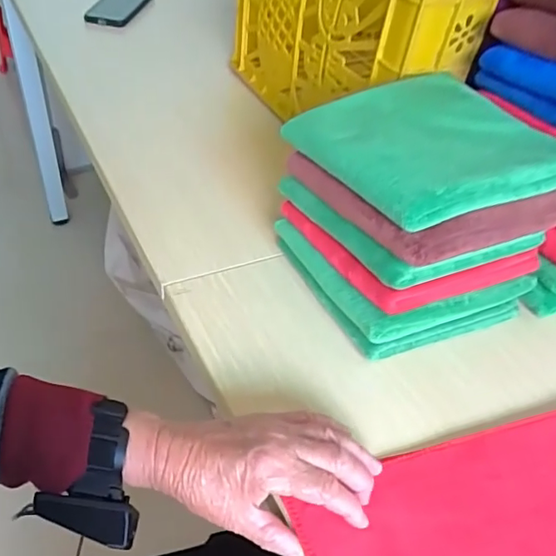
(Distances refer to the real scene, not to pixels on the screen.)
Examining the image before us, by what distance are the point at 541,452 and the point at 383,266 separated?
180 millimetres

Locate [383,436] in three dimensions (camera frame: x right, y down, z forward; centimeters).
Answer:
(7.9, 12.3, 42.3)

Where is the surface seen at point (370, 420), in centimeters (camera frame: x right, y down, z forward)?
(7.0, 11.2, 43.0)

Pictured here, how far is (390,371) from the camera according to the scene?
1.557ft

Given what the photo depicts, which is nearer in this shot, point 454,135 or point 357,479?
point 357,479

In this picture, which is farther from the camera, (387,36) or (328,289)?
(387,36)

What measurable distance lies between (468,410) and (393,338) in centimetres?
8.1

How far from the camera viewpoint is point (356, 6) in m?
0.616

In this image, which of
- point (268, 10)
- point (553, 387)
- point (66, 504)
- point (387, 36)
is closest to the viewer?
point (66, 504)

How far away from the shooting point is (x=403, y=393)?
1.501 ft

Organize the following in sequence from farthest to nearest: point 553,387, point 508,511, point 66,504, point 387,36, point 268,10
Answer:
1. point 268,10
2. point 387,36
3. point 553,387
4. point 508,511
5. point 66,504

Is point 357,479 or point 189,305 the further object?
point 189,305

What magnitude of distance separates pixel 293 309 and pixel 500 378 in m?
0.184

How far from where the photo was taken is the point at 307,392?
1.440 ft

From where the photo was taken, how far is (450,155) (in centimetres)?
43.7

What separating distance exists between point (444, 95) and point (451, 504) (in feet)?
1.114

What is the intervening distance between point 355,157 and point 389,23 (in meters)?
0.206

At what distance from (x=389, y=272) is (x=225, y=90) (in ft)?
3.010

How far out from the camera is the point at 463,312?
0.496 m

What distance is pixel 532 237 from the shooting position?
19.53 inches

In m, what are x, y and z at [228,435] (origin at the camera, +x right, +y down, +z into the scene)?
(-0.033, 0.106, 0.355)

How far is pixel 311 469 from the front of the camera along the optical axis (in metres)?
0.341

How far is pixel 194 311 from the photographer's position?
1.646ft
